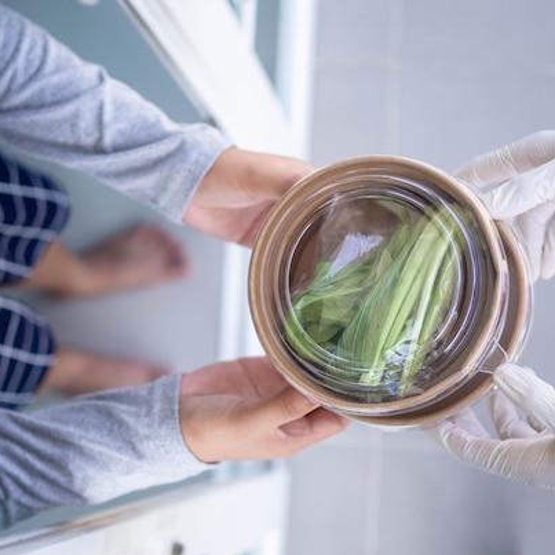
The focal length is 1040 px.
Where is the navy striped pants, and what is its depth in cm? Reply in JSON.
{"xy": [7, 266], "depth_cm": 104.3}
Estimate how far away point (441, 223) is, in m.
0.62
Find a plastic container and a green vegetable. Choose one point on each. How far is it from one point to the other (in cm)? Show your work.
Plastic container: pixel (387, 291), depth ~ 61.7 cm
Green vegetable: pixel (380, 305), depth ~ 61.5 cm
Offset in the image plane ~ 0.9 cm
Depth offset = 61.7 - 61.5 = 0.2 cm
Distance = sqrt(offset in the image plane**2 + depth offset**2) = sqrt(0.9**2 + 0.2**2) = 0.9 cm
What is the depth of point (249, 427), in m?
0.70
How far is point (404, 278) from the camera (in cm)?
61.4
